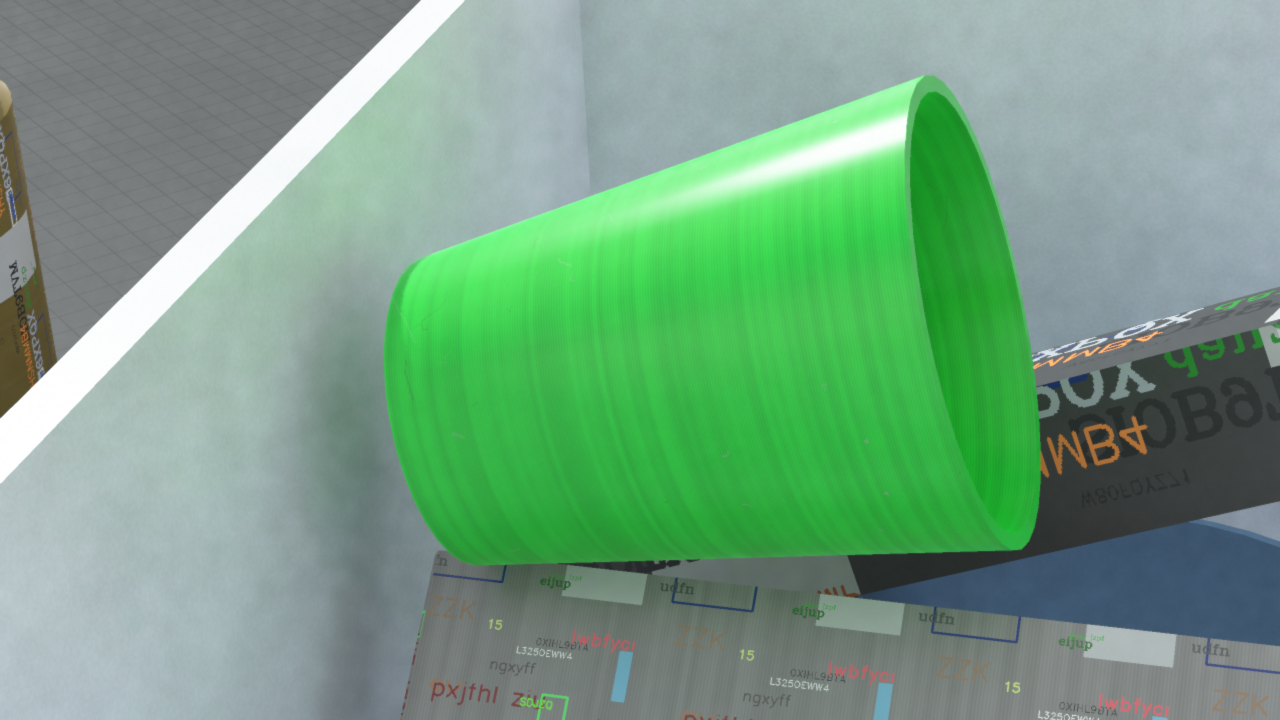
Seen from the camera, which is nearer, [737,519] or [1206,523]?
[737,519]

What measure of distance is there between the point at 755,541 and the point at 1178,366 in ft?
0.347

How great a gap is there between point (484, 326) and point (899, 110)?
0.084m

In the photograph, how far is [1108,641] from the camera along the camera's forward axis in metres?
0.463

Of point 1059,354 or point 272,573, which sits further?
point 1059,354

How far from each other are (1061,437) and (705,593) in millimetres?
88

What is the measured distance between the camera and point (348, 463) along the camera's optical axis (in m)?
0.503

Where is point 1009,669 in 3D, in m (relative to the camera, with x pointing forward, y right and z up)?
(0.465, 0.068, -0.057)

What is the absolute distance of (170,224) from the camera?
0.861 metres

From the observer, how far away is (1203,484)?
0.509 m

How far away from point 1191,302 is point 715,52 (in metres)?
0.132

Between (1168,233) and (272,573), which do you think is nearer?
(272,573)

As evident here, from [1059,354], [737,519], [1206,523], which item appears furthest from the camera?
[1206,523]

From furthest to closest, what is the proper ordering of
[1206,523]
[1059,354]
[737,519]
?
[1206,523], [1059,354], [737,519]

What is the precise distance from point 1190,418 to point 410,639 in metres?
0.173

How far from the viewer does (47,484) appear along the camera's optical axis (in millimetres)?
384

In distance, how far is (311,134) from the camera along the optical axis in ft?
1.582

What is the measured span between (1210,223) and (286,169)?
0.247 meters

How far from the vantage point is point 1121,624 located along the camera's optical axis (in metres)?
0.605

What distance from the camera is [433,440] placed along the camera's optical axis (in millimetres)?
460

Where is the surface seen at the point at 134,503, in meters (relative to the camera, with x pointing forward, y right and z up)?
(0.413, -0.083, -0.023)

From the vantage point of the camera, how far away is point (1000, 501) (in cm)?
47.5

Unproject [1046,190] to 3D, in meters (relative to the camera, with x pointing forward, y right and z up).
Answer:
(0.616, 0.099, 0.041)
